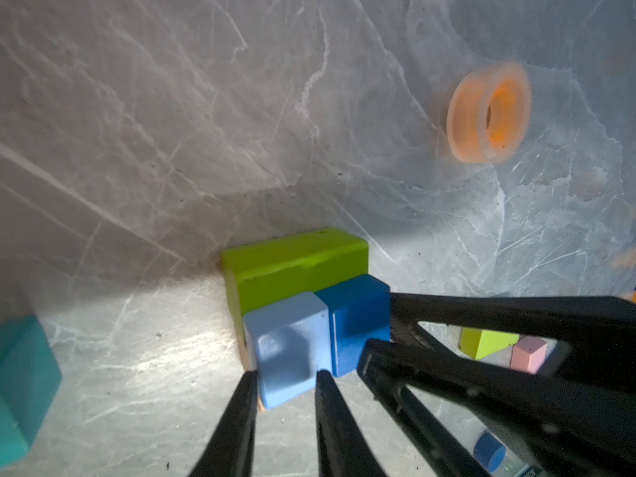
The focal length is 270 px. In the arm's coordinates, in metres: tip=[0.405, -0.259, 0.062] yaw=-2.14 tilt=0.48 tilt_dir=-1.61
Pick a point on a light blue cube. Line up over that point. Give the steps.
Light blue cube: pixel (287, 351)
Spot straight below the gripper: (283, 385)
Gap right in the image ≈ 0.001 m
Gap up in the image ≈ 0.013 m
Image right, in the arm's axes = (cos(yaw), sin(yaw)) = (cos(-2.14), sin(-2.14)) = (-0.539, -0.842)
Image up, in the arm's axes = (-sin(yaw), cos(yaw)) = (0.842, -0.539)
Move = gap right · image right + gap up · image up = 0.001 · (-0.539, -0.842) + 0.013 · (0.842, -0.539) = (0.010, -0.008) m
Target = tip + move = (0.405, -0.259) + (0.010, -0.008) = (0.415, -0.267) m
Length of the move = √(0.010² + (-0.008)²) = 0.013 m
Lined up before moving (within 0.02 m)? 0.013 < 0.02, so yes
